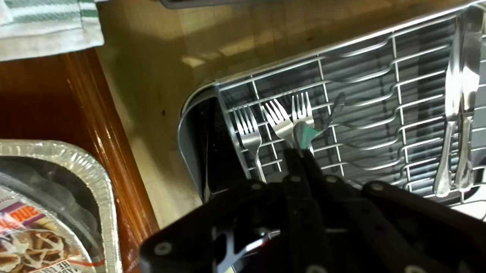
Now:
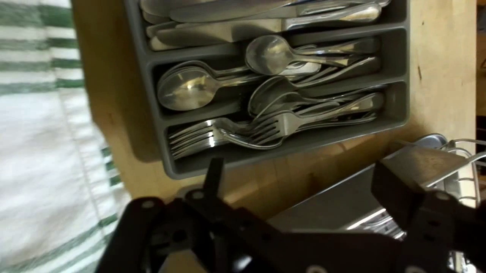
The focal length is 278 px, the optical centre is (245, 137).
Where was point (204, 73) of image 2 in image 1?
out of view
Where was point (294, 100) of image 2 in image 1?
out of view
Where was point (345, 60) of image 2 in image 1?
out of view
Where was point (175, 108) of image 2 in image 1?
out of view
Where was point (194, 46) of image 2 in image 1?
out of view
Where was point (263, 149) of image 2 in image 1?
out of view
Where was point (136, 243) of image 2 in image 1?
on the gripper
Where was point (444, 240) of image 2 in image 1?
on the gripper
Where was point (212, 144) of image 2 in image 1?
out of view
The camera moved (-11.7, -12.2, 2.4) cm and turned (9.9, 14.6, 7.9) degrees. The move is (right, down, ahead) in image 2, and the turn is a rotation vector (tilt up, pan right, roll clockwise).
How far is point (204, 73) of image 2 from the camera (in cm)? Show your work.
Match in image 1: out of view, so can't triangulate
Depth by eye ≈ 28.7 cm
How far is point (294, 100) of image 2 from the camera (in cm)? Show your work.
Match in image 1: out of view, so can't triangulate
Depth by eye ≈ 32.6 cm
